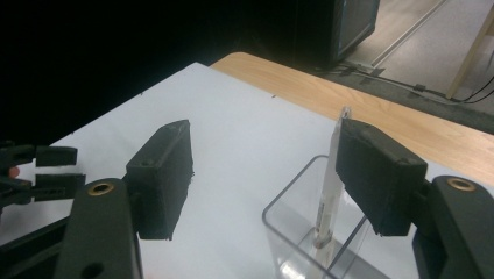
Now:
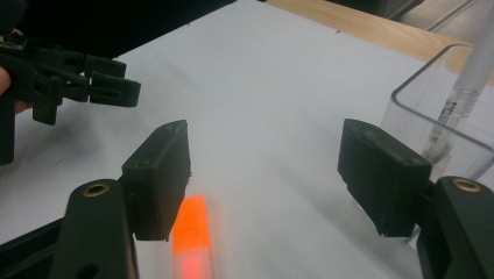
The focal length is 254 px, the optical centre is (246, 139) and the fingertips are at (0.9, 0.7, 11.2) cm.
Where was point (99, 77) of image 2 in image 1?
[42, 178]
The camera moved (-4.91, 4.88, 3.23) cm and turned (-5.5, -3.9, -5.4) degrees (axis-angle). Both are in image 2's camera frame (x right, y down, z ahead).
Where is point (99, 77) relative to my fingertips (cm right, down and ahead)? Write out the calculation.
Match in image 1: (42, 178)
Lens distortion: small
Without the rotation = (42, 178) rotated by (5.5, 3.9, 5.4) degrees = (69, 135)
Shift in y = 135 − 77 = 58 px
Pixels from centre = 135 − 139 = -4 px
Depth = (focal length × move down − pixels from centre × move ahead) / shift = (254 × 4.88 − (-4) × 3.23) / 58 = (1239.52 − (-12.92)) / 58 = 1252.44 / 58 = 21.6 cm
Right of the camera = (x − centre x) × depth / focal length = (99 − 246) × 21.6 / 254 = -12.5 cm
Down from the camera = (y − centre y) × depth / focal length = (77 − 139) × 21.6 / 254 = -5.3 cm
Offset = (right, down, depth) − fingertips = (-12.5, -5.3, 21.6) − (0.9, 0.7, 11.2) = (-13.4, -6.0, 10.4) cm
Is that point where the fingertips would close? no
